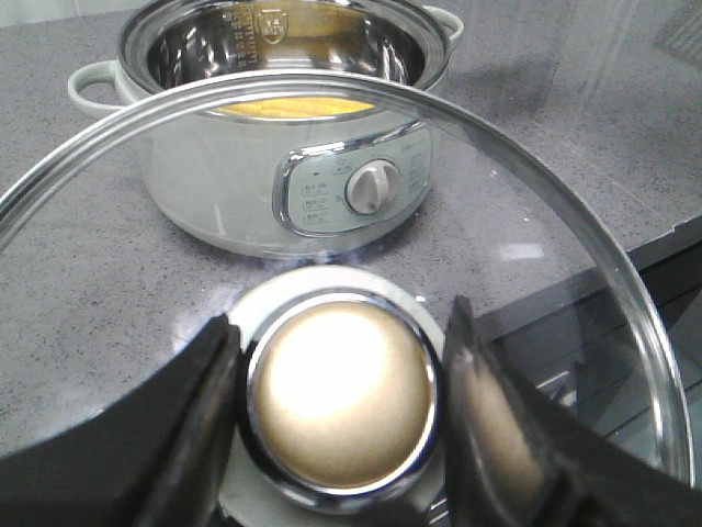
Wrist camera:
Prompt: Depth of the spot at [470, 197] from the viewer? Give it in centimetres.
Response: Maybe 49 cm.

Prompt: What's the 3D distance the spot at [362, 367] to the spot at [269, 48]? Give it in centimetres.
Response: Roughly 46 cm.

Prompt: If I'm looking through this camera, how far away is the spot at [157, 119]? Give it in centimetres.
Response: Somewhere near 19 cm.

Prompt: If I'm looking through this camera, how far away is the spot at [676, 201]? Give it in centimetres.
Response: The depth is 49 cm.

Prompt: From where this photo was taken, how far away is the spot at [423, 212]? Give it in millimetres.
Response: Its depth is about 470 mm.

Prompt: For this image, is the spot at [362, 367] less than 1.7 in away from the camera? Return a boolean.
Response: False

